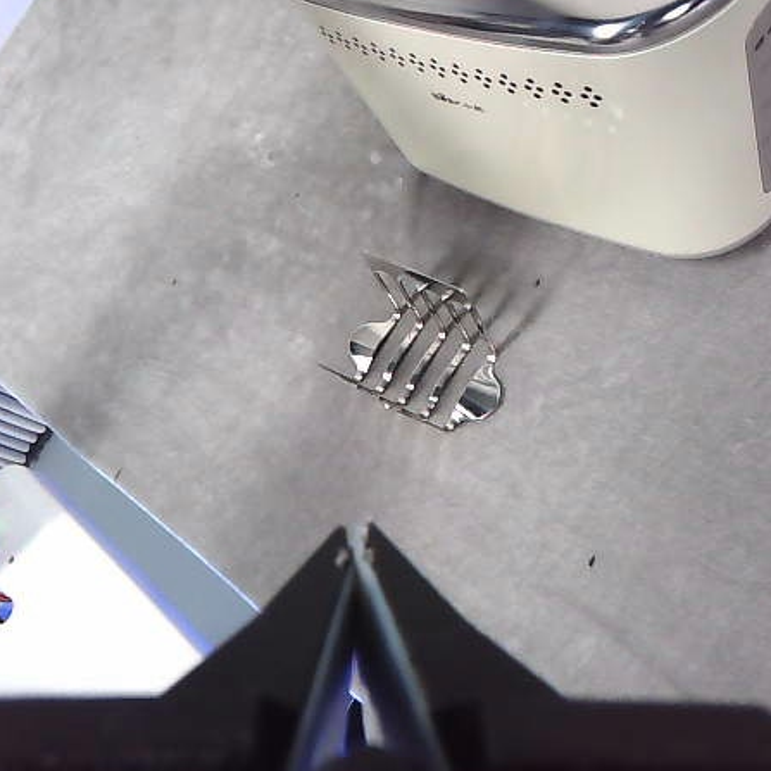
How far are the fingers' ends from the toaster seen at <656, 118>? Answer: 10.4 inches.
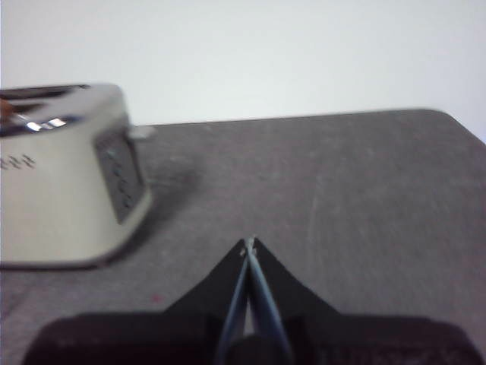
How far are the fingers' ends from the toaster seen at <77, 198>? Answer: 11.2 inches.
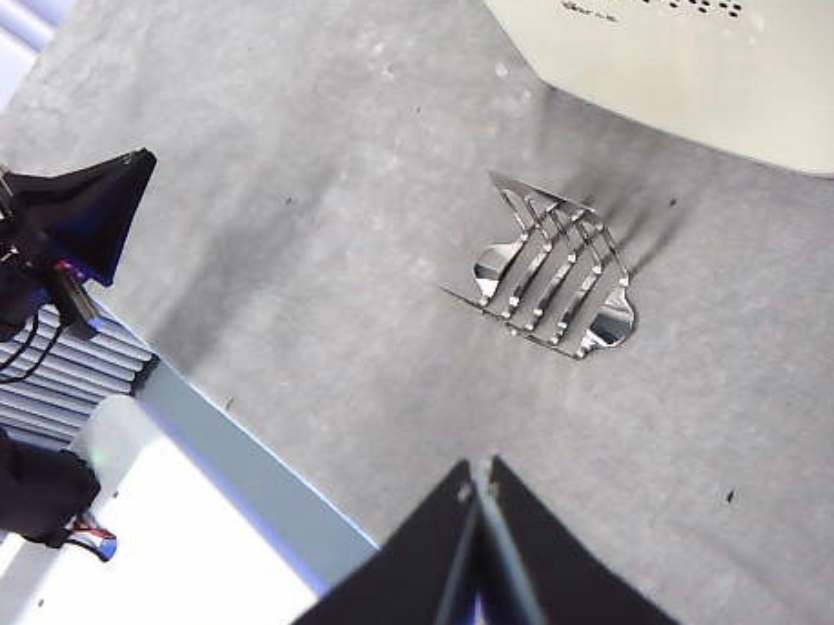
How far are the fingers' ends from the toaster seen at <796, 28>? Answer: 10.4 inches.
